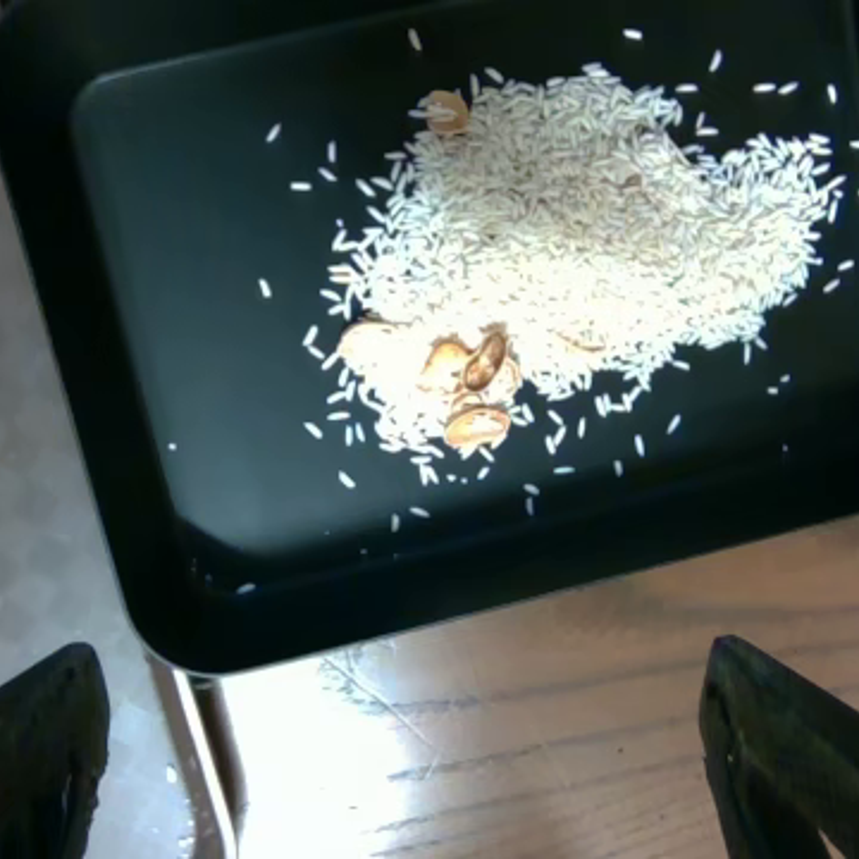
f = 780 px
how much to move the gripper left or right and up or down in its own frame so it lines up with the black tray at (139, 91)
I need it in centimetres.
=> Left by 7.6 centimetres, up by 6.6 centimetres.
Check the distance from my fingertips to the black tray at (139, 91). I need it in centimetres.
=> 20.8 centimetres.
